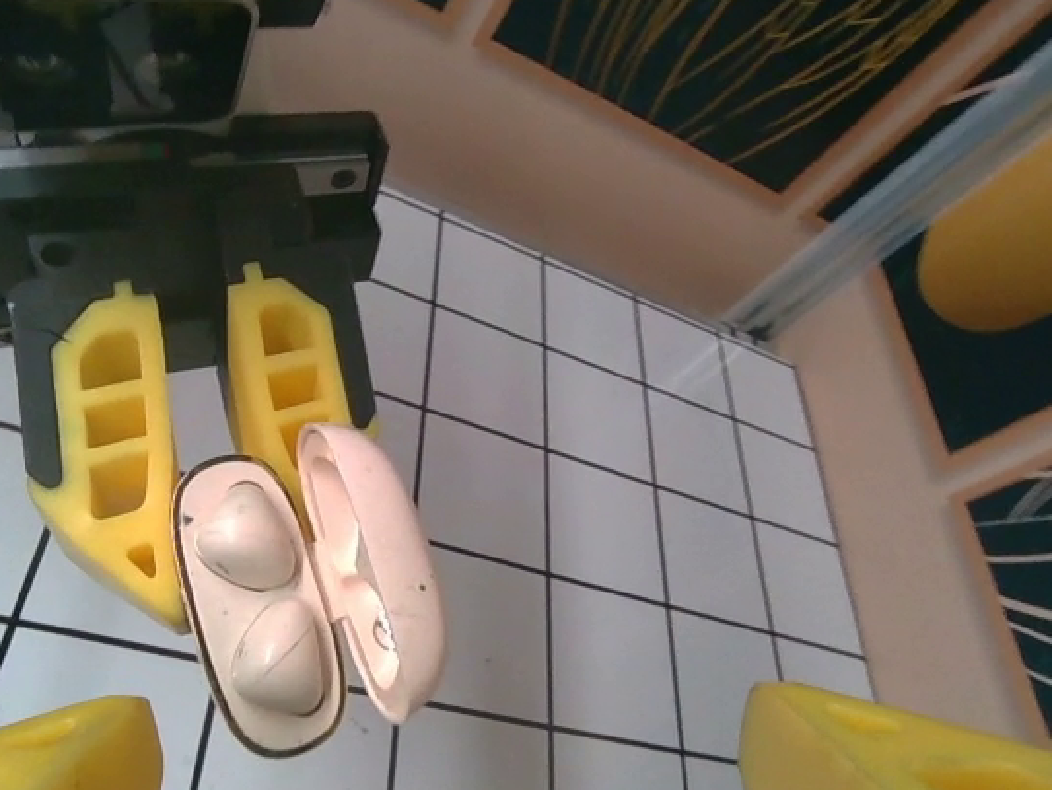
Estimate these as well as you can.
If the earbud located at (245, 545) were shoved to the right across the picture, would it head toward the edge or the middle?

The middle.

Which side of the image centre has room free of the earbud located at (245, 545), left or right?

Right.

